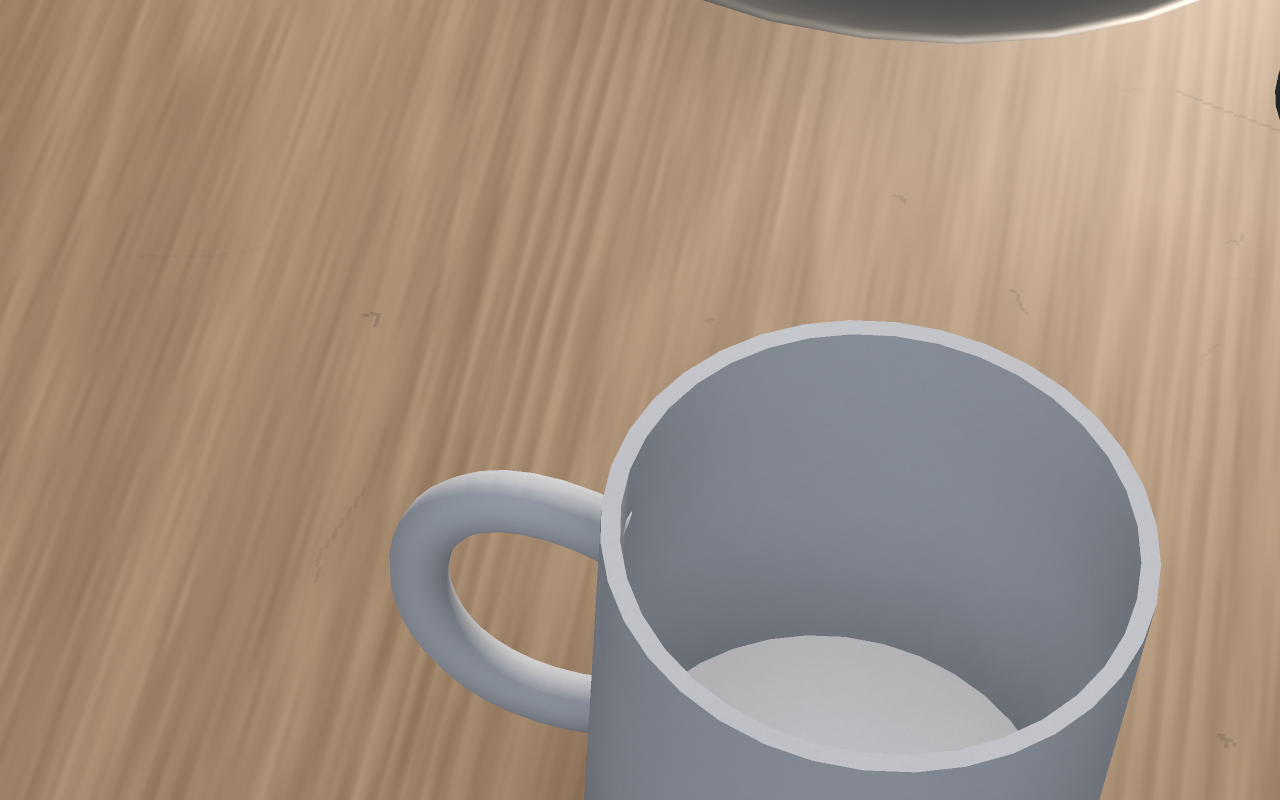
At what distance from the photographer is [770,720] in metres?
0.570

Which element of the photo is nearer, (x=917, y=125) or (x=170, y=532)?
(x=170, y=532)

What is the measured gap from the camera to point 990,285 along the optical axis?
2.107 feet

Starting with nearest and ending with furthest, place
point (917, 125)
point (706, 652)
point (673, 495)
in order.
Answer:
point (673, 495)
point (706, 652)
point (917, 125)

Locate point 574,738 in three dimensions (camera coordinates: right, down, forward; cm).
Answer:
(-1.2, 6.0, 57.0)

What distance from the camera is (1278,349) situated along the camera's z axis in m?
0.635

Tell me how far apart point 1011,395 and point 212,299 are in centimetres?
18.5

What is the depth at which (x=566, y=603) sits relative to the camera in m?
0.589

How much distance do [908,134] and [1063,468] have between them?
165 millimetres

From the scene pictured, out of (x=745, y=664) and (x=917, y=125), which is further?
(x=917, y=125)

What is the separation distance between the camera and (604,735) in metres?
0.511

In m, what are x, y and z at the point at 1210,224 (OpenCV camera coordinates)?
(0.117, -0.036, 0.656)

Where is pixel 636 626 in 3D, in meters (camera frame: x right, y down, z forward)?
(-0.001, 0.034, 0.478)

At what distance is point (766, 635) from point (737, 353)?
8.4cm

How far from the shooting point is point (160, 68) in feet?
2.199

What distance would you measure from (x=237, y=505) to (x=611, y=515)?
0.130 metres

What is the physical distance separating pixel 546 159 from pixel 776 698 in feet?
0.462

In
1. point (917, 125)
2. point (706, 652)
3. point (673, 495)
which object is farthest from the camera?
point (917, 125)

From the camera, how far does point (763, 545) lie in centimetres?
55.7

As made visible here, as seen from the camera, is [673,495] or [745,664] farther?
[745,664]

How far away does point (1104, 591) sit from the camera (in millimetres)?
516

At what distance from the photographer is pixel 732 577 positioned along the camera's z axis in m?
0.560

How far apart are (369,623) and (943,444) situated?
117mm
